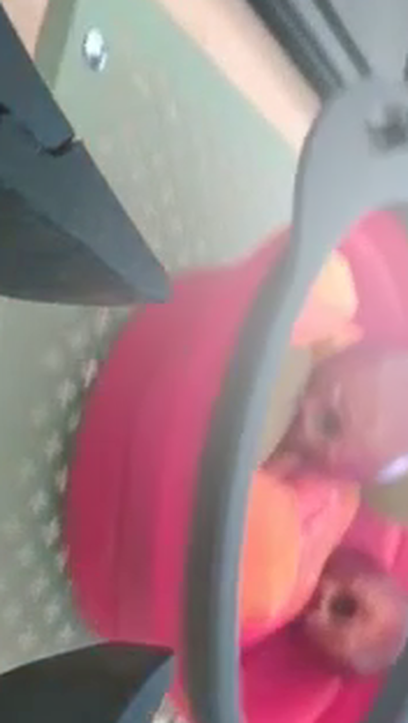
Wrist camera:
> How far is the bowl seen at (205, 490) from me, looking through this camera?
The camera is 15.6 centimeters from the bowl seen at (205, 490).
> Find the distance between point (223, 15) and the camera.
Point (223, 15) sits about 52.3 centimeters away.
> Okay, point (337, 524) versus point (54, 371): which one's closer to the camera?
Point (54, 371) is in front.
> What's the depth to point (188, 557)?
Roughly 15.7 centimeters.
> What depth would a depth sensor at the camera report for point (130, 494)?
I'd estimate 19.1 centimeters.
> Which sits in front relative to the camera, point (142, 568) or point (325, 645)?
The nearer one is point (142, 568).
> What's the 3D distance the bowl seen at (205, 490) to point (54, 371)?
My estimate is 8.0 centimeters.
